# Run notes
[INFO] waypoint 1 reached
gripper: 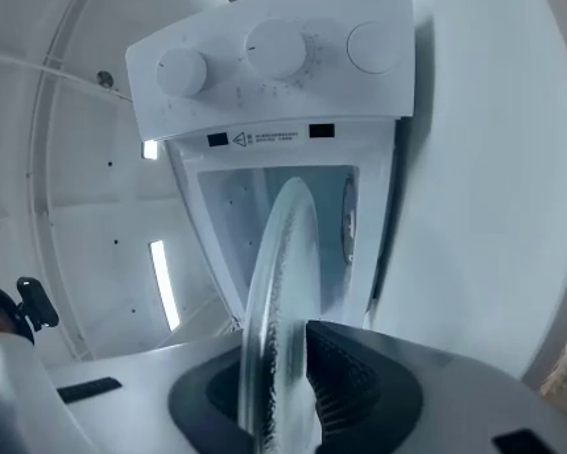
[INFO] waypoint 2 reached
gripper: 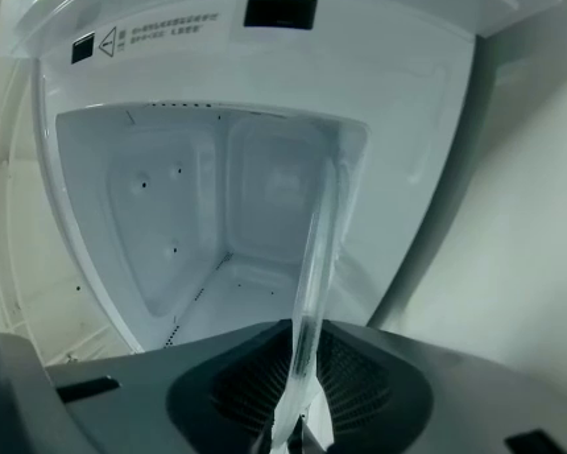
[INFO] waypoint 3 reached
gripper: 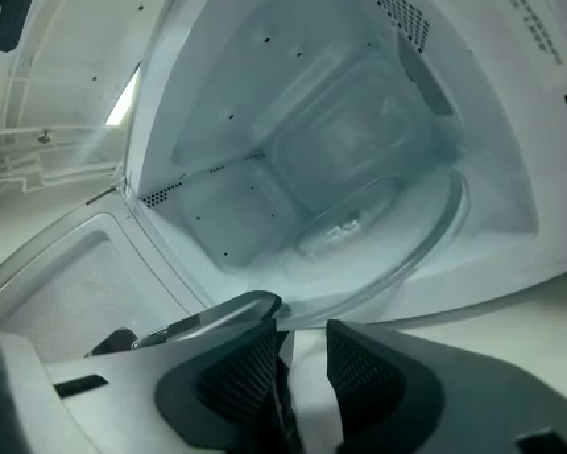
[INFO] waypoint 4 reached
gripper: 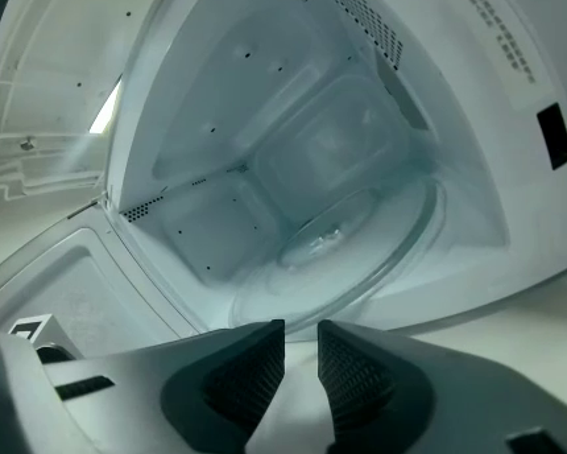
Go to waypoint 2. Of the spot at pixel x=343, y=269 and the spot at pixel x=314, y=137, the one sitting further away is the spot at pixel x=314, y=137.
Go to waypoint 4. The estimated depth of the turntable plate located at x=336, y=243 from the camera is 20.1 centimeters.
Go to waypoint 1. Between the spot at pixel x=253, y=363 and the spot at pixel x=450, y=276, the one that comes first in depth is the spot at pixel x=253, y=363.
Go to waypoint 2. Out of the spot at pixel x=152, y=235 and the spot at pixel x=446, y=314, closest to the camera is the spot at pixel x=446, y=314.
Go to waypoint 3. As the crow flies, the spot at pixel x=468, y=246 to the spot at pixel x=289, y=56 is 24.4 centimeters.
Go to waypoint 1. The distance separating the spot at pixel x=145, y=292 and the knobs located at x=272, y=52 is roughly 372.9 centimeters.
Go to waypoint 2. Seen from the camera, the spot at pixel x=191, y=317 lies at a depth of 28.0 centimeters.
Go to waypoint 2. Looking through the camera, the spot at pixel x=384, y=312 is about 11.5 centimeters away.
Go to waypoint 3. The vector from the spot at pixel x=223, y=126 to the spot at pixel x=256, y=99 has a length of 5.6 centimeters.
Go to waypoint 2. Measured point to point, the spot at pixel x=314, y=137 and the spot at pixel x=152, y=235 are 26.4 centimeters apart.
